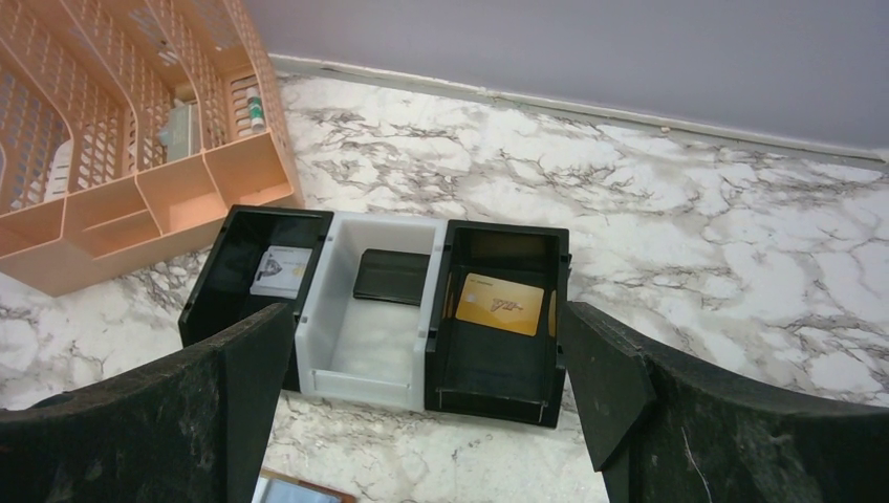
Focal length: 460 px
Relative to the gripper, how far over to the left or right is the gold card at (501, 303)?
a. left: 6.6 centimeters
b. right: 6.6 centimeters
b. right: 6.6 centimeters
